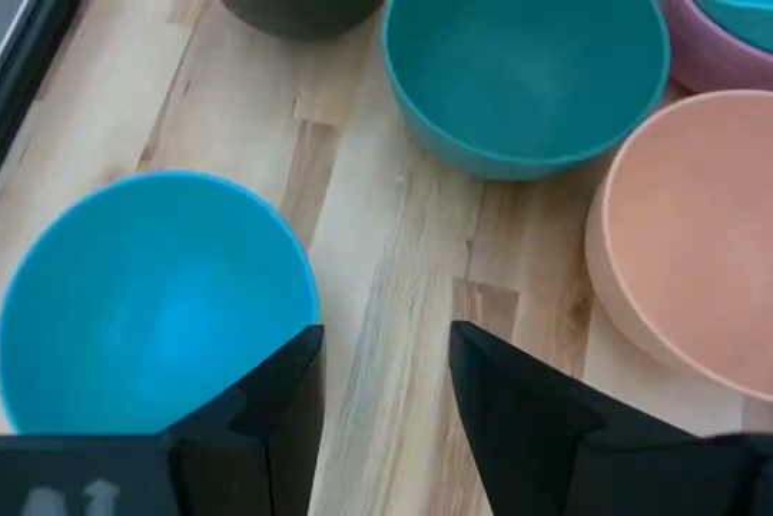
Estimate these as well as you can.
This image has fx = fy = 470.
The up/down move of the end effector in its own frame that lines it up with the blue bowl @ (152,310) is 2.6 inches down.
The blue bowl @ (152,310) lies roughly 8.1 inches from the fingertips.
